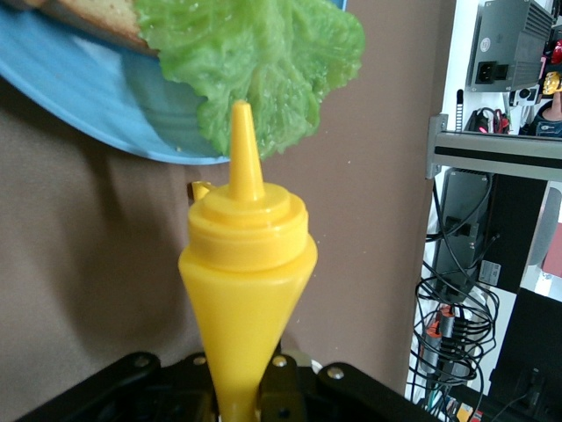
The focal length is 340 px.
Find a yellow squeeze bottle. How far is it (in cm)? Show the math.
Position in the image: (250, 254)
Edges: (189, 245), (303, 288)
Span in pixels = √((303 − 189)² + (288 − 245)²) = 122 px
Real span ≈ 3.6 cm
Distance from the camera = focal length × real span / span in pixels = 340 × 3.6 / 122 = 10.0 cm
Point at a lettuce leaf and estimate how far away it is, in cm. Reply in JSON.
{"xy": [276, 54], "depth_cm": 14.7}
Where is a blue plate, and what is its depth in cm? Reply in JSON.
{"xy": [108, 90], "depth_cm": 13.3}
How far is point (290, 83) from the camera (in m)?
0.166
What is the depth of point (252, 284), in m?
0.093
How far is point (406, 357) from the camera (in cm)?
59.1
